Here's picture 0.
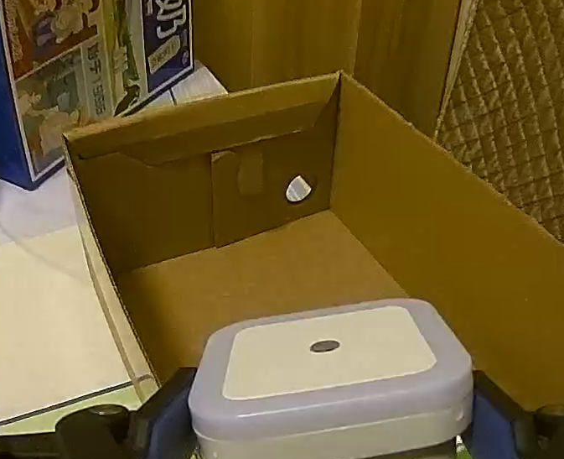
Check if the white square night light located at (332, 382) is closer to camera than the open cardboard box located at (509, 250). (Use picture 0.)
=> yes
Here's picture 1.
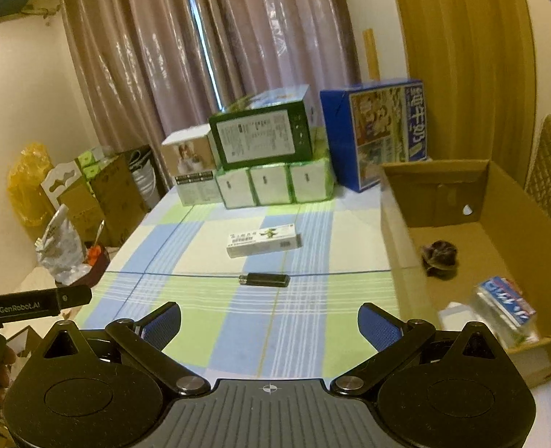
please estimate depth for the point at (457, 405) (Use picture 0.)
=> 11.4 cm
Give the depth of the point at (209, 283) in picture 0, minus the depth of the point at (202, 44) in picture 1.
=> -79.2 cm
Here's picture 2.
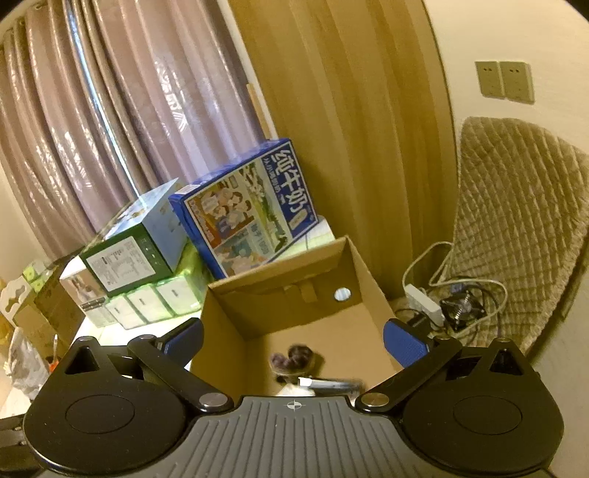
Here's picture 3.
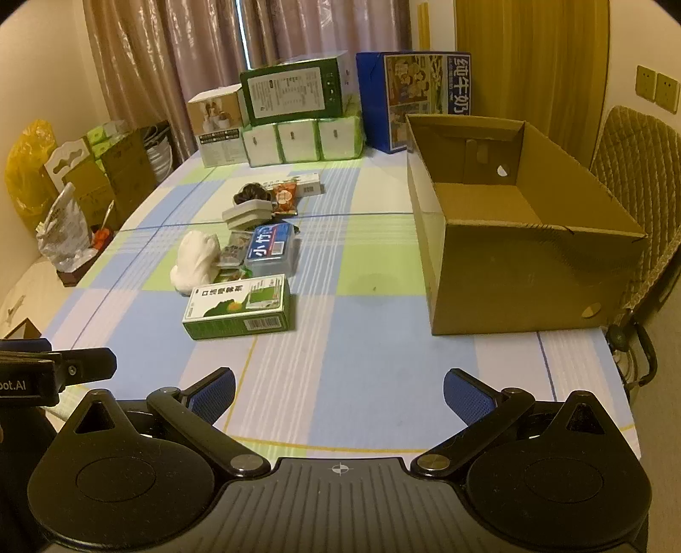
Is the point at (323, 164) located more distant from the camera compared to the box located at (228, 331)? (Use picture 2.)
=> yes
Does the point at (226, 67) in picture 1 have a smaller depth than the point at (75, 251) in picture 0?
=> no
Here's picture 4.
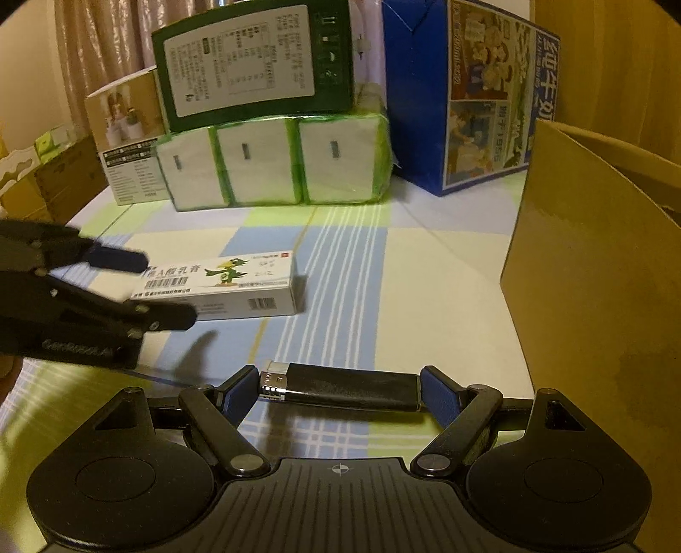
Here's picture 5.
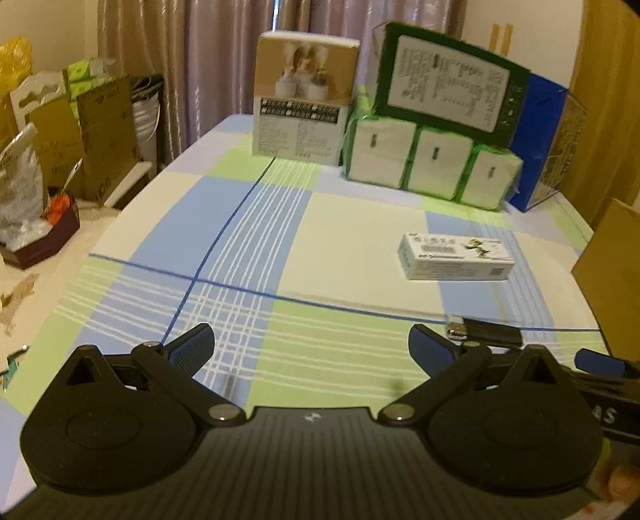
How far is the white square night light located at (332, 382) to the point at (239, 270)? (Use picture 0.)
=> 35.7 cm
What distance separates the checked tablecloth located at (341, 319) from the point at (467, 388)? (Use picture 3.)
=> 23.3 cm
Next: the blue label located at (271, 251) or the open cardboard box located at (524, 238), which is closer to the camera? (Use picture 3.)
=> the open cardboard box
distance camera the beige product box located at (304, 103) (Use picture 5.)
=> 36.4 cm
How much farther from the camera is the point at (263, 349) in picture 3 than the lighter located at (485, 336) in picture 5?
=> 9.6 cm
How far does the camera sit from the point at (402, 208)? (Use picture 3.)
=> 47.6 cm
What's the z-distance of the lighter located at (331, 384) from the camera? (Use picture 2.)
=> 31.9 cm
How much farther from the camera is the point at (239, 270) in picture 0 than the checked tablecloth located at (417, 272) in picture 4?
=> 23.5 cm
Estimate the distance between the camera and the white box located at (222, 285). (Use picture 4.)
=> 20.3 cm
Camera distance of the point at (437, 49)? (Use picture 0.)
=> 98.6 cm
